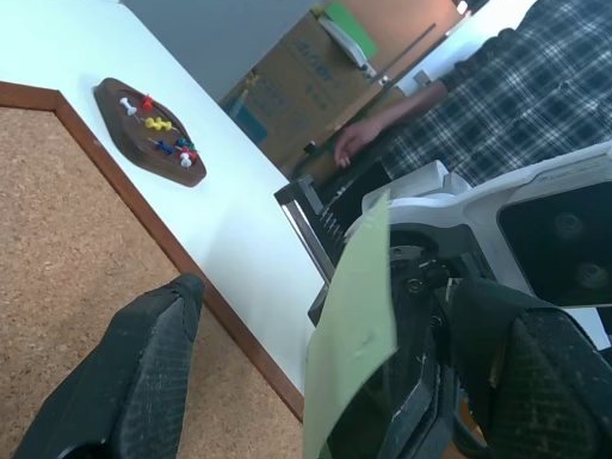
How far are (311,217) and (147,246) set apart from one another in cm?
13.8

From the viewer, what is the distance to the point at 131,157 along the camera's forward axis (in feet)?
1.121

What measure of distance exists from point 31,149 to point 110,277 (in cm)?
8.1

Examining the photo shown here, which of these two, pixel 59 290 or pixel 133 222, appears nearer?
pixel 59 290

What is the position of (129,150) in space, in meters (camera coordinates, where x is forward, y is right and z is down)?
(0.340, -0.128, -0.057)

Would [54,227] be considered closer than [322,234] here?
No

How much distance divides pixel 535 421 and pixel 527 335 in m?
0.013

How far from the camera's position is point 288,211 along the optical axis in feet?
0.530

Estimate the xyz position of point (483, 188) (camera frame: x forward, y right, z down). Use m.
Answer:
(0.159, 0.059, -0.013)

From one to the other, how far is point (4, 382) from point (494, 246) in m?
0.167

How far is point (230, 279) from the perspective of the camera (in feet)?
1.113

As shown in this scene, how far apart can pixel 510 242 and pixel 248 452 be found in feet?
0.495

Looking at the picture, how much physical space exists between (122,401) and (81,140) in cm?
25.4

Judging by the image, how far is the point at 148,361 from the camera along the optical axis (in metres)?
0.068

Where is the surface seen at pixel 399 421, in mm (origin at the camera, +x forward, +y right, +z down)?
(87, 18, 36)

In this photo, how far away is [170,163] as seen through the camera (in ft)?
1.195

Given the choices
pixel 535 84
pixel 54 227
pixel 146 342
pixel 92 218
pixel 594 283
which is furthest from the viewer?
pixel 535 84

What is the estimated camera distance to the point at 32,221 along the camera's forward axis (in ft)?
0.669

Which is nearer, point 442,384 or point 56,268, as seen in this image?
point 442,384

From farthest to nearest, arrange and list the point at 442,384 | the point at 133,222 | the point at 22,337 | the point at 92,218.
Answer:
the point at 133,222 → the point at 92,218 → the point at 22,337 → the point at 442,384

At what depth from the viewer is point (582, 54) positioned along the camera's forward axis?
2.891ft

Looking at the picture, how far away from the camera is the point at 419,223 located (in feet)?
0.550

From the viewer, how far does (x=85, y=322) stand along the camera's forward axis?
19.0 cm
